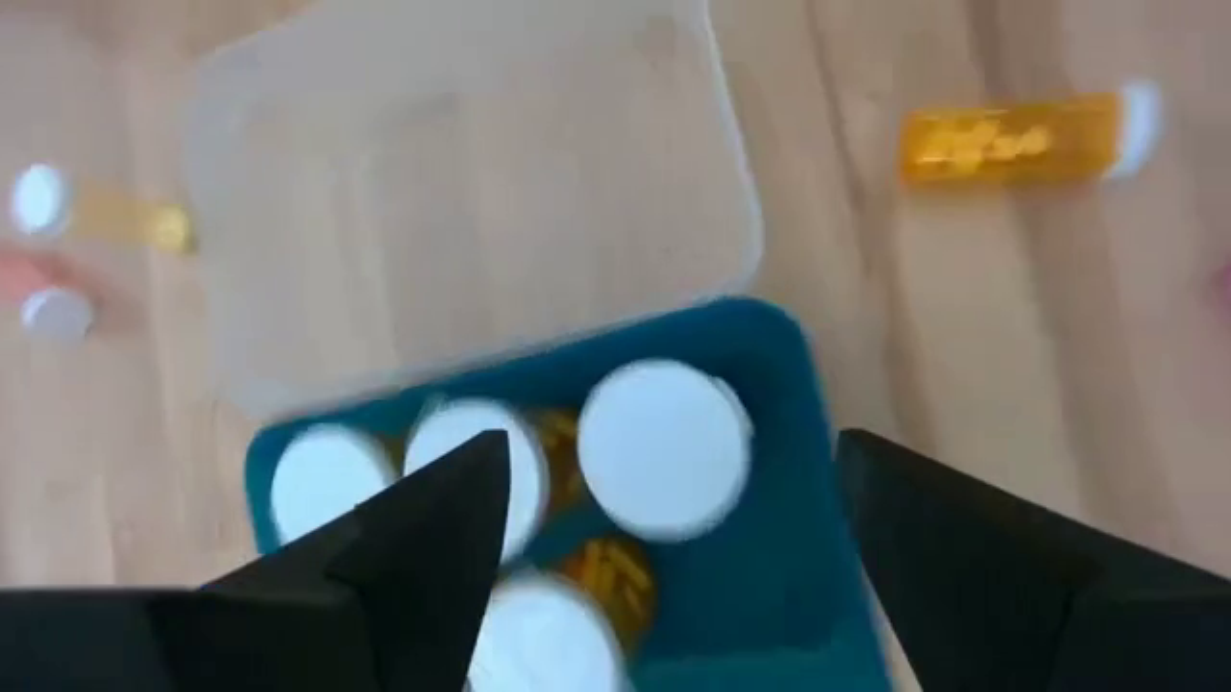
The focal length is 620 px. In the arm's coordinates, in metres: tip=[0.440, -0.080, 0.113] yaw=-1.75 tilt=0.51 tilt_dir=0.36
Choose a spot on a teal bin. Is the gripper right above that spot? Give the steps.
Teal bin: at (762, 625)
Going straight down, the gripper lands at: (716, 443)
Error right in the picture ≈ 0.005 m
Error up in the picture ≈ -0.068 m
Picture right, in the arm's axes = (cos(yaw), sin(yaw)) = (cos(-1.75), sin(-1.75)) = (-0.178, -0.984)
Picture up, in the arm's axes = (-sin(yaw), cos(yaw)) = (0.984, -0.178)
Move = error right * picture right + error up * picture up = 0.005 * (-0.178, -0.984) + (-0.068) * (0.984, -0.178) = (-0.068, 0.007) m
Target = tip + move = (0.440, -0.080) + (-0.068, 0.007) = (0.372, -0.073) m
Length of the move = sqrt((-0.068)^2 + 0.007^2) = 0.068 m
Lined up (within 0.02 m)? 0.068 >= 0.02, so no
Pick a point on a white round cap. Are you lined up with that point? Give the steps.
White round cap: at (335, 469)
Going straight down, the gripper lands at: (716, 443)
Error right in the picture ≈ -0.117 m
Error up in the picture ≈ -0.010 m
Picture right, in the arm's axes = (cos(yaw), sin(yaw)) = (cos(-1.75), sin(-1.75)) = (-0.178, -0.984)
Picture up, in the arm's axes = (-sin(yaw), cos(yaw)) = (0.984, -0.178)
Move = error right * picture right + error up * picture up = -0.117 * (-0.178, -0.984) + (-0.010) * (0.984, -0.178) = (0.011, 0.117) m
Target = tip + move = (0.440, -0.080) + (0.011, 0.117) = (0.451, 0.037) m
Length of the move = sqrt(0.011^2 + 0.117^2) = 0.118 m
Lined up (within 0.02 m)? 0.118 >= 0.02, so no
